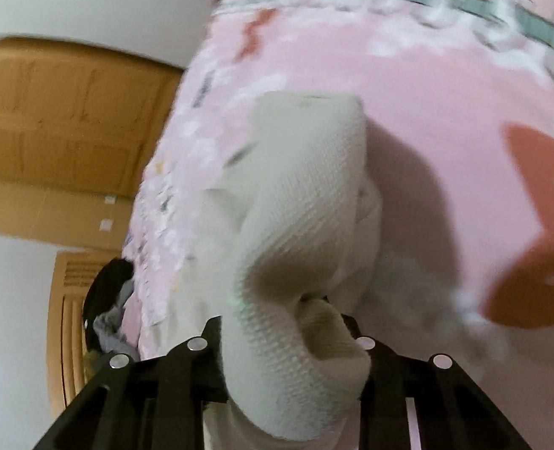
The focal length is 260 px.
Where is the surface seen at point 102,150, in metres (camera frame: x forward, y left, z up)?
(1.499, 1.228, 0.539)

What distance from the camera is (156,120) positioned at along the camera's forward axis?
5.019 ft

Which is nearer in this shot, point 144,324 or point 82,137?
point 144,324

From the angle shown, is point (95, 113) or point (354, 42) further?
point (95, 113)

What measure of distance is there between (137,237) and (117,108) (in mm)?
977

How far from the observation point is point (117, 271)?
1.065 metres

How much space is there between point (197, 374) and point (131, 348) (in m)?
0.973

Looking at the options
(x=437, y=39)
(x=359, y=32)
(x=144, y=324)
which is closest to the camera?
(x=437, y=39)

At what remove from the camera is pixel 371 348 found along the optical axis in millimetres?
76

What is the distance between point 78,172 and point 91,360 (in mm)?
1399

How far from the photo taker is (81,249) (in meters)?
1.347

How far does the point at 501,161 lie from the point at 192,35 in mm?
1795

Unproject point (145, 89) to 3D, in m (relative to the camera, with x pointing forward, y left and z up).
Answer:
(1.365, 0.838, 0.869)

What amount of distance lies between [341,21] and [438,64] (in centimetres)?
14.3

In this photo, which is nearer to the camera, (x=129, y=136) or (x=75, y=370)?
(x=75, y=370)

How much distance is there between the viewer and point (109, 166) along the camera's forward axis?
1.602 meters

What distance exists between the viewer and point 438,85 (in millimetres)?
129

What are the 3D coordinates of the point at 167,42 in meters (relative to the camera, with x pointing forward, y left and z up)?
(1.263, 0.692, 1.167)

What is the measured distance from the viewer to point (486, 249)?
0.329ft

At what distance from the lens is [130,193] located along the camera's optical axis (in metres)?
1.818

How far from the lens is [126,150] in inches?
62.36

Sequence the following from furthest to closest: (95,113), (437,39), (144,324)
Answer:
(95,113) > (144,324) > (437,39)

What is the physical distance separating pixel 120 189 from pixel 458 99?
211.7 cm
